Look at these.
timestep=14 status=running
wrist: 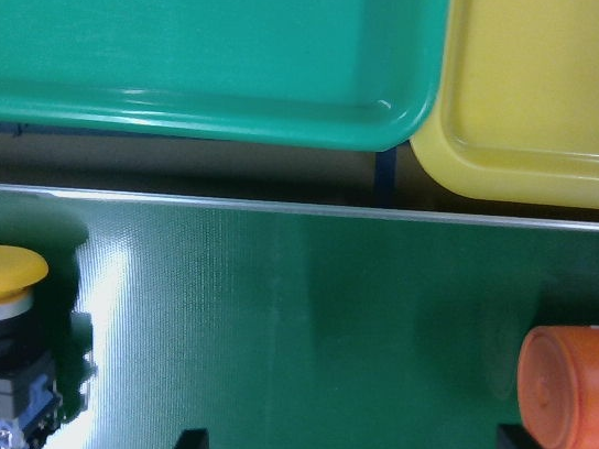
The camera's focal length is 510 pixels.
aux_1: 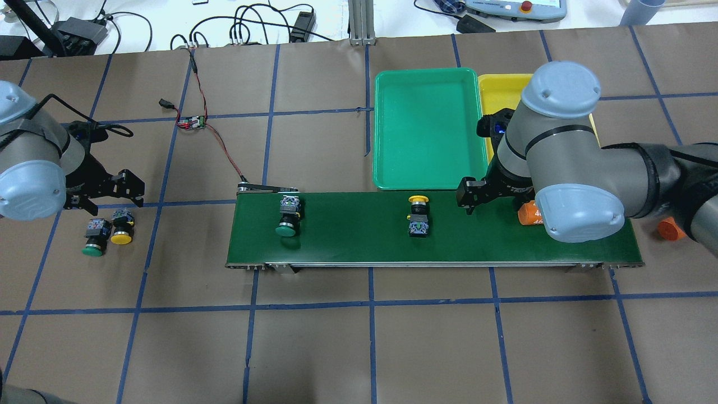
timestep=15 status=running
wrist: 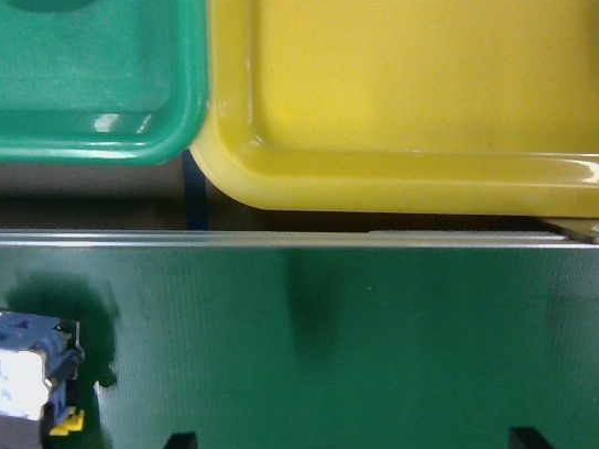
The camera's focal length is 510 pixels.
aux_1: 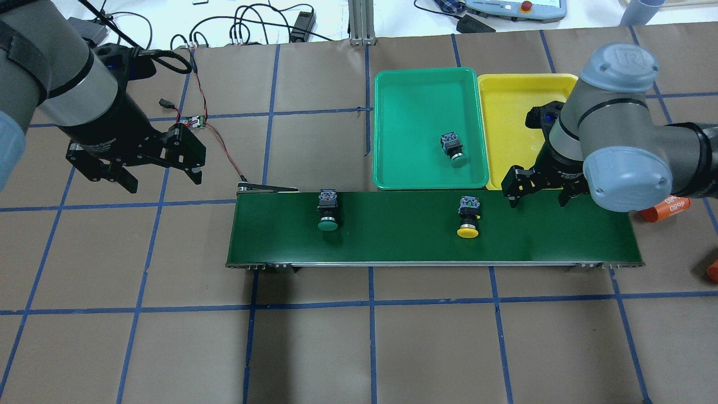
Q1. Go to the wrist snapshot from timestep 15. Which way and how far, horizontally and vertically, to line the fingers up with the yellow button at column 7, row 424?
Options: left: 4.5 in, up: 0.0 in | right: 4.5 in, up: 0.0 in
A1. left: 4.5 in, up: 0.0 in

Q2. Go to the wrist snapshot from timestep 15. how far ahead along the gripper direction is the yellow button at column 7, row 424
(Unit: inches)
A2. 0.4 in

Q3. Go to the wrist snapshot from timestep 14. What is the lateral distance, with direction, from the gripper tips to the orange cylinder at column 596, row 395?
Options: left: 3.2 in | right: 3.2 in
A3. right: 3.2 in

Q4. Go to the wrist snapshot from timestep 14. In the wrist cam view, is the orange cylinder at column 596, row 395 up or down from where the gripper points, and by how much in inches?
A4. Up: 0.5 in

